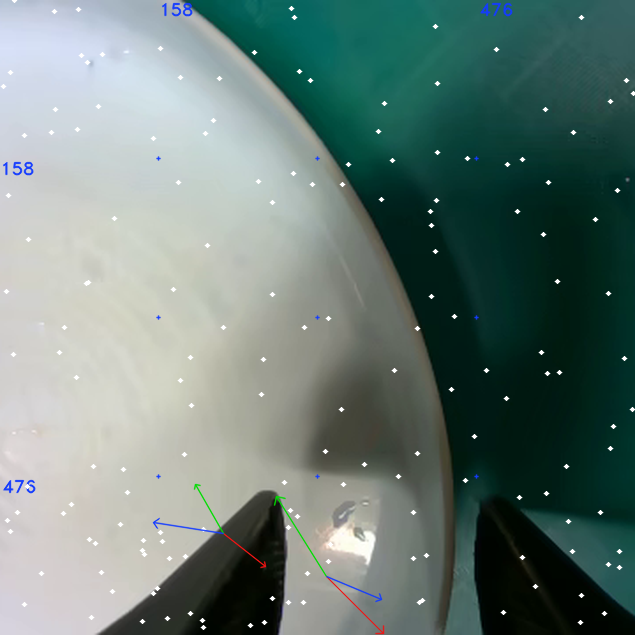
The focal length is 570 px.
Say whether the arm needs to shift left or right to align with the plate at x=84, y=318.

left

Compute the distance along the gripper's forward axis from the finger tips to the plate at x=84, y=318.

29 mm

